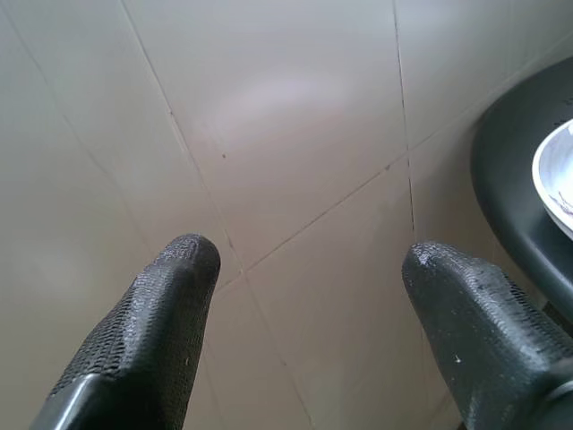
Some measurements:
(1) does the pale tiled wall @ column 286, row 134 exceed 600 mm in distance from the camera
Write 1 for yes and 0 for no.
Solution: 0
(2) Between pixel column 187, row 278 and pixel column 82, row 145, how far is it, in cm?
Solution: 14.3 cm
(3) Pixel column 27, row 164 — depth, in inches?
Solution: 6.8 in
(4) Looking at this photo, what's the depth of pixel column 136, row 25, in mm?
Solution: 182 mm
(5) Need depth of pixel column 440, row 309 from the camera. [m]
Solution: 0.081 m
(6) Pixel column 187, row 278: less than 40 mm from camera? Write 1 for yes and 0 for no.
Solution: 0
